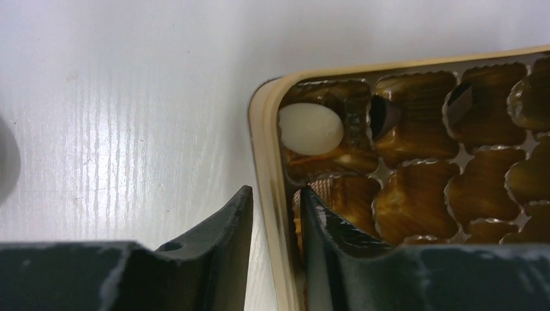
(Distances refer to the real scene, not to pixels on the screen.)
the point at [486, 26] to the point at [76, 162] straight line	26.0cm
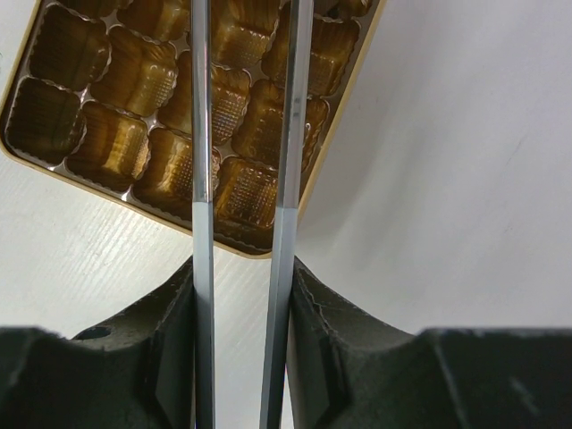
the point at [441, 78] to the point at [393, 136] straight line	4.5cm
